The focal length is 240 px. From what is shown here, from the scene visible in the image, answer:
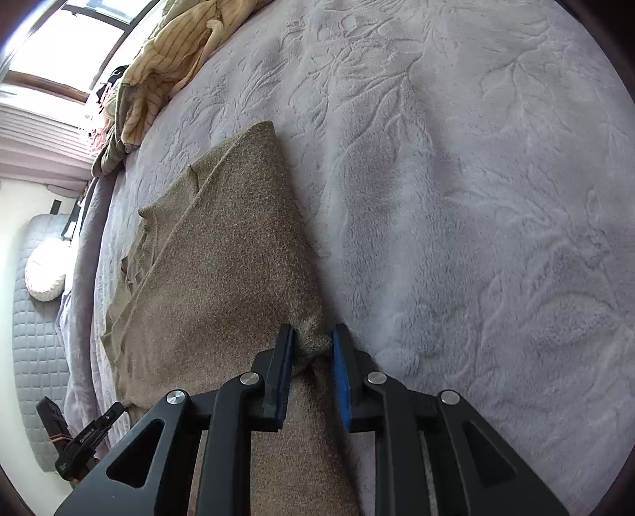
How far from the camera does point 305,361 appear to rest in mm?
103

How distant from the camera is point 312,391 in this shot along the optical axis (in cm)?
10.1

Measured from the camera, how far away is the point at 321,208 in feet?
0.39

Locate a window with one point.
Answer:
[60,40]

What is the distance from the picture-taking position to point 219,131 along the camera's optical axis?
184 millimetres

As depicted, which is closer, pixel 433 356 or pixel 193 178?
pixel 433 356

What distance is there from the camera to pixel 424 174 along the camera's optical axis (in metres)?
0.09

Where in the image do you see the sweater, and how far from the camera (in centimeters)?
[222, 254], 14.0 centimeters

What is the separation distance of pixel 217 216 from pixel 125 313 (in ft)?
0.79

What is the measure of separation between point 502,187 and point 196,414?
13.6 centimetres

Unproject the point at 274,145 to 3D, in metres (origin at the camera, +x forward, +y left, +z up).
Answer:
(0.137, 0.023, 0.078)

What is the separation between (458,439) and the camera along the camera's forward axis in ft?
0.15

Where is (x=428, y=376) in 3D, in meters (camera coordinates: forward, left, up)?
(0.080, -0.045, -0.040)

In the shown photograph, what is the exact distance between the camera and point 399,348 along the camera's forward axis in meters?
0.09

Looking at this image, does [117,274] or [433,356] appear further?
[117,274]

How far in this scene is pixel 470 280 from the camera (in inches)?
3.02

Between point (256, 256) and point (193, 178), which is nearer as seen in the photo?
point (256, 256)

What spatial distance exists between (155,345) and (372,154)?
0.23m

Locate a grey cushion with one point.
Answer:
[41,344]

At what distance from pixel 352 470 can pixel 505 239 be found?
12.1cm
